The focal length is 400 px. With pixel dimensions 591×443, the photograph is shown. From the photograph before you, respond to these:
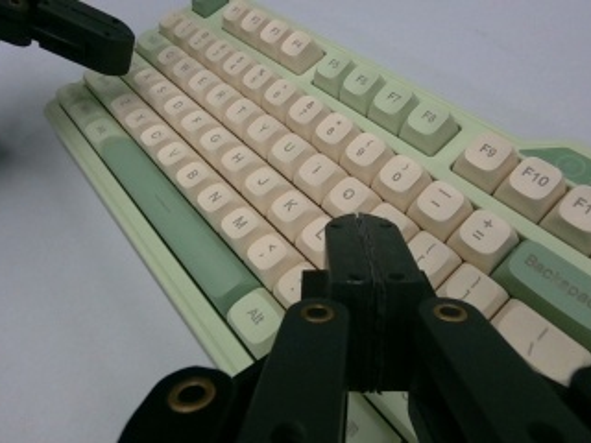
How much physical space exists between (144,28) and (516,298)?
331 millimetres

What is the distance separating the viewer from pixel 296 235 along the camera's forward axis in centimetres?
15.5

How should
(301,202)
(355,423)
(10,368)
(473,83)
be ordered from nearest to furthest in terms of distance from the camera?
(355,423), (301,202), (10,368), (473,83)

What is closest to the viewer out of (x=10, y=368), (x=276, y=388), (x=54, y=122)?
(x=276, y=388)

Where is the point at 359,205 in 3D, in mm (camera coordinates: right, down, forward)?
(25, -6, 151)

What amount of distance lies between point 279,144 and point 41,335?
0.138 m

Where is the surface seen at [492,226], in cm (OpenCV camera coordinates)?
(6.6, 0.2, 13.0)

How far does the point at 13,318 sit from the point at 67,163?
3.88 inches

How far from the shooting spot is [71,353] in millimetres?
180

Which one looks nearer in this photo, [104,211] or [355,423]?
[355,423]

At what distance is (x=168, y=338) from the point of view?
173mm

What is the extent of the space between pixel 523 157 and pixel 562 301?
55 millimetres

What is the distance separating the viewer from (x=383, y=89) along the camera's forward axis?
0.172 metres

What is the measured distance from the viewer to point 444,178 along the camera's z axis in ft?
0.499

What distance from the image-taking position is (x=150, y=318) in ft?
0.594

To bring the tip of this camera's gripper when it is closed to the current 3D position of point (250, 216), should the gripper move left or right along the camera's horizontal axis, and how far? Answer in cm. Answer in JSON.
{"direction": "left", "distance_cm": 3.4}

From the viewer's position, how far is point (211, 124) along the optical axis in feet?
0.652

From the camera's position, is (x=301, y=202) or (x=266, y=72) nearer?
(x=301, y=202)

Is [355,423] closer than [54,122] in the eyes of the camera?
Yes

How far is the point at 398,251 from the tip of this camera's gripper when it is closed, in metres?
0.025

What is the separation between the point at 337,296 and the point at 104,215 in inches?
7.18

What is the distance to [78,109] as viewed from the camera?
23.2 centimetres

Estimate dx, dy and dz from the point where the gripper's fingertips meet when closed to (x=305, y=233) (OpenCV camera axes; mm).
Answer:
(-12, -2, 40)

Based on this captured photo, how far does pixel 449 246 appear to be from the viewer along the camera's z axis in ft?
0.454

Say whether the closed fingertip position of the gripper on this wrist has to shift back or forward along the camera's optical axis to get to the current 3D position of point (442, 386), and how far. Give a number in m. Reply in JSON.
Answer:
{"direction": "back", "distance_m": 0.053}

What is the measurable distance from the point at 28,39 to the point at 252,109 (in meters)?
0.107

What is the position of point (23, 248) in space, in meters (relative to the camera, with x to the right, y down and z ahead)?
(-0.144, 0.014, 0.222)
